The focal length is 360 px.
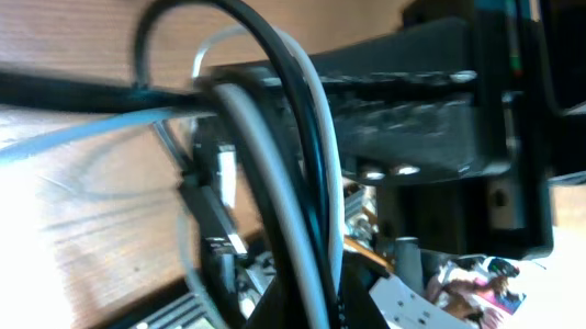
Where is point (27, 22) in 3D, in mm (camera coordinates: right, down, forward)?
(-152, -82, 214)

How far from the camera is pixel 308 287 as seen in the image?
0.07m

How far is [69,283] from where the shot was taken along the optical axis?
0.31m

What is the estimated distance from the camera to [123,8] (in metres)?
0.25

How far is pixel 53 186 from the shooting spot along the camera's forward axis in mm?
267

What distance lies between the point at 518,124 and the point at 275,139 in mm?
80

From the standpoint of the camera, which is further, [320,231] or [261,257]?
[261,257]

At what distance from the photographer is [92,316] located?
1.139 feet

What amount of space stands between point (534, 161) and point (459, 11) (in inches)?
2.09

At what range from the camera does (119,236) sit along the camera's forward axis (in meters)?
0.33

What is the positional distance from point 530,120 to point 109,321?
1.313 ft

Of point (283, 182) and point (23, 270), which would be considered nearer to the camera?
point (283, 182)

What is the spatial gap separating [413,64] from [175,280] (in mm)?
385

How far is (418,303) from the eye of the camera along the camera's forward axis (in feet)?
1.31

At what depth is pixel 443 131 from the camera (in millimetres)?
99

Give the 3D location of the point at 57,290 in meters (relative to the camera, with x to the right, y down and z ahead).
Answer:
(-0.193, 0.104, 0.308)

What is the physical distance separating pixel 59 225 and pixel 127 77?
125 millimetres

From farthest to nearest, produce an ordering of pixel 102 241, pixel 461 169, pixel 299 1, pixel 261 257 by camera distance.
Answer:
1. pixel 261 257
2. pixel 299 1
3. pixel 102 241
4. pixel 461 169

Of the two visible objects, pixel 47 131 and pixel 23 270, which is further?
pixel 23 270

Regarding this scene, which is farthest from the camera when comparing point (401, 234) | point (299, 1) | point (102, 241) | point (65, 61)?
point (299, 1)

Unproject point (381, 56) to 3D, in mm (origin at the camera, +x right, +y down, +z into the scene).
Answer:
(26, -32, 103)

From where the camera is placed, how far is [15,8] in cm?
20.8

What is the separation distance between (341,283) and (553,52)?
82 mm
